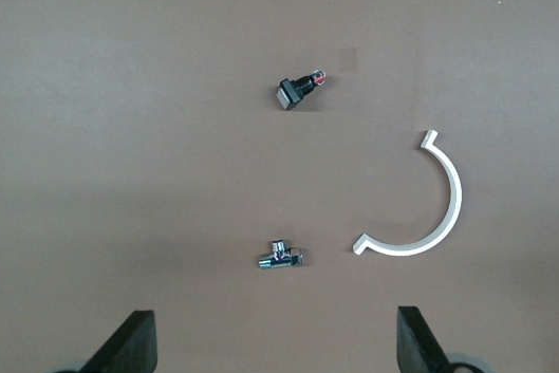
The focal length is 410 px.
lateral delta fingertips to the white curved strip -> 19.2 cm to the right
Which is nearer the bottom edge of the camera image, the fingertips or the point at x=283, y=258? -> the fingertips
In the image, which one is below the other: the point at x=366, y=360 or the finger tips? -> the point at x=366, y=360
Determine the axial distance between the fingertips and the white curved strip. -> ~38.4 cm
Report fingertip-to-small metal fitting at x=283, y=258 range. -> ~40.2 cm
